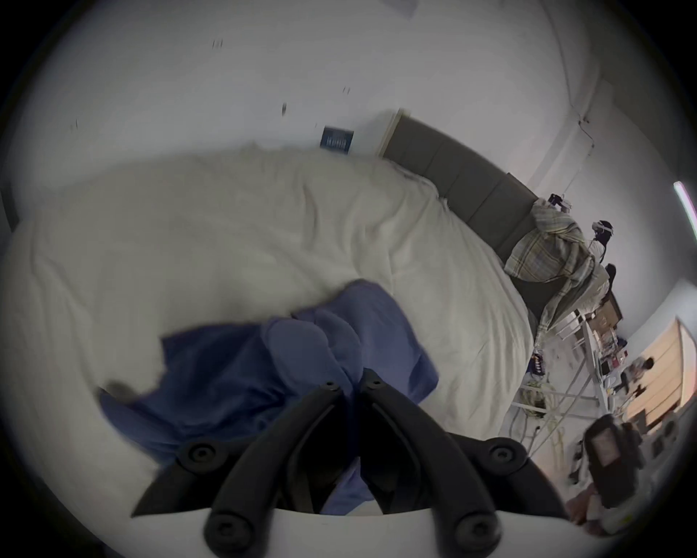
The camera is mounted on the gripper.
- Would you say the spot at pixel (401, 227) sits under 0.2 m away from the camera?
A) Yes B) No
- B
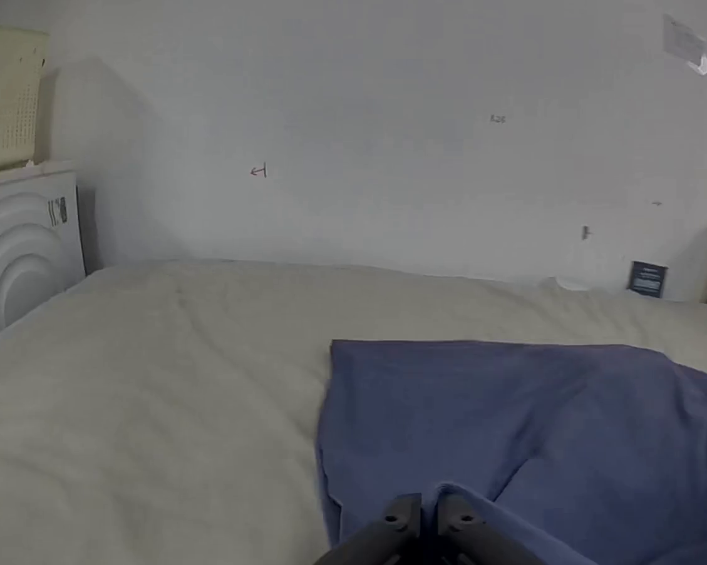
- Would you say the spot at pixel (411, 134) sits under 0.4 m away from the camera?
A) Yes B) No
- B
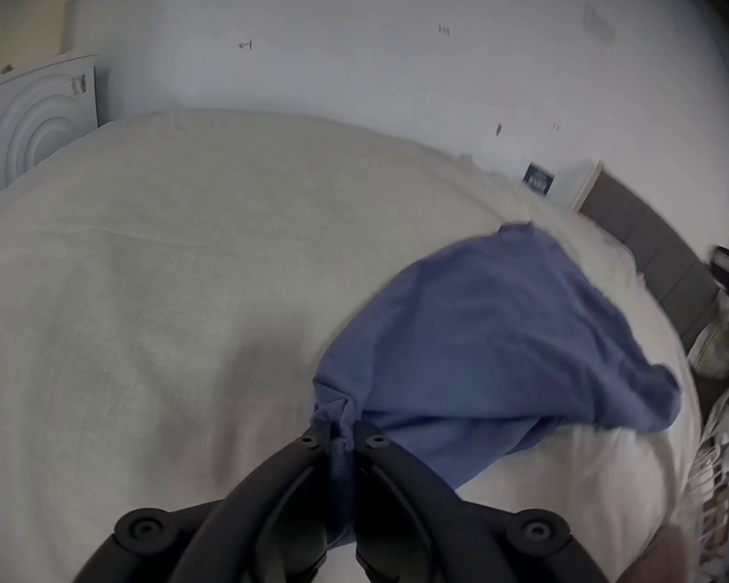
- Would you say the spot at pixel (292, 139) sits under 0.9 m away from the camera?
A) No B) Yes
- B
